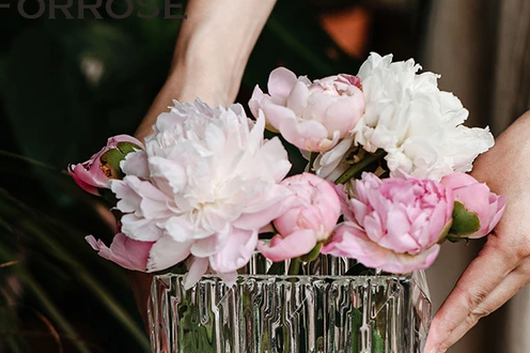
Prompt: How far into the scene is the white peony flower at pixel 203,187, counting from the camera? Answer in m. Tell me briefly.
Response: Maybe 0.751 meters.

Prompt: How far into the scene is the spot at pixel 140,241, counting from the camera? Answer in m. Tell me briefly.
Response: Maybe 0.789 meters.

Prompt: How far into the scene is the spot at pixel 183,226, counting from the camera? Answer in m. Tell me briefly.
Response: Maybe 0.758 meters.

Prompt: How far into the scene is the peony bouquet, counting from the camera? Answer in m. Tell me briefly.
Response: Maybe 0.763 meters.

